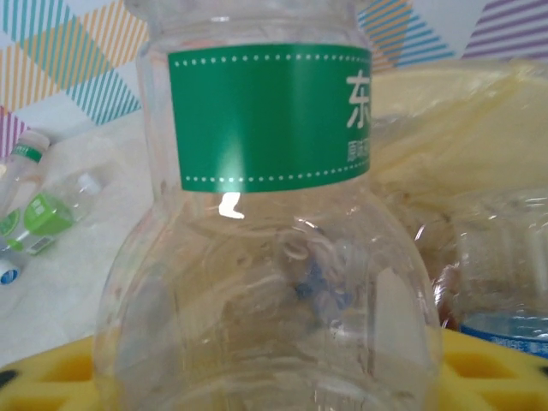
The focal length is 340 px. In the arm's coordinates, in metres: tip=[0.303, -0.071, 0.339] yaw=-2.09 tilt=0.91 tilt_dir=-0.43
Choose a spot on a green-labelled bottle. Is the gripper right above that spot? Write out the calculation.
Green-labelled bottle: at (270, 120)
Going straight down, the gripper lands at: (310, 359)
Offset right in the image ≈ 0.007 m (measured parallel to the ground, though from here the point appears left of the landing spot)
Offset up in the image ≈ 0.028 m
Image right, in the arm's axes = (cos(yaw), sin(yaw)) = (cos(-2.09), sin(-2.09)) = (-0.496, -0.868)
Image up, in the arm's axes = (-sin(yaw), cos(yaw)) = (0.868, -0.496)
Move = offset right * image right + offset up * image up = 0.007 * (-0.496, -0.868) + 0.028 * (0.868, -0.496) = (0.021, -0.020) m
New position = tip + move = (0.303, -0.071) + (0.021, -0.020) = (0.324, -0.091) m
Length of the move = sqrt(0.021^2 + (-0.020)^2) = 0.029 m
Lined up (within 0.02 m)? 0.029 >= 0.02, so no
